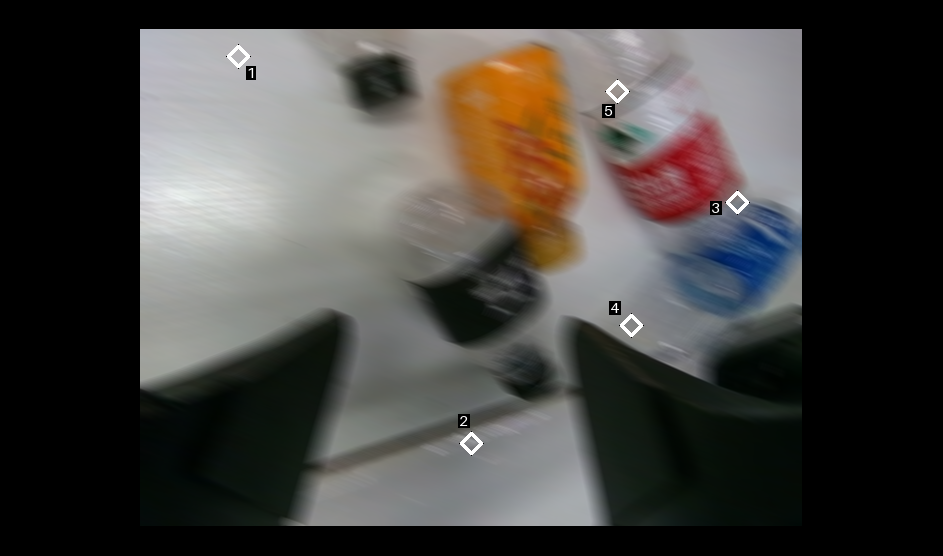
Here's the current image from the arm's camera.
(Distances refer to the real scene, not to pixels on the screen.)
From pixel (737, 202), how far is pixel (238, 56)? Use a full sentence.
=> Measured in 3D, the distance from pixel (737, 202) to pixel (238, 56) is 306mm.
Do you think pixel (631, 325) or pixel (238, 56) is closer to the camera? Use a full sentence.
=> Of pixel (631, 325) and pixel (238, 56), the camera is closer to pixel (238, 56).
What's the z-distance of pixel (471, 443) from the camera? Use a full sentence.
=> The distance from the camera to pixel (471, 443) comes out to 264mm.
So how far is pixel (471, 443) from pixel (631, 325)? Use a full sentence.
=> The 3D distance between pixel (471, 443) and pixel (631, 325) comes to 150mm.
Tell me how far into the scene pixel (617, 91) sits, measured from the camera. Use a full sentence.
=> In camera coordinates, pixel (617, 91) has a depth of 240mm.
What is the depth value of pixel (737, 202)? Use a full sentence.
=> Pixel (737, 202) appears at a camera distance of 270mm.
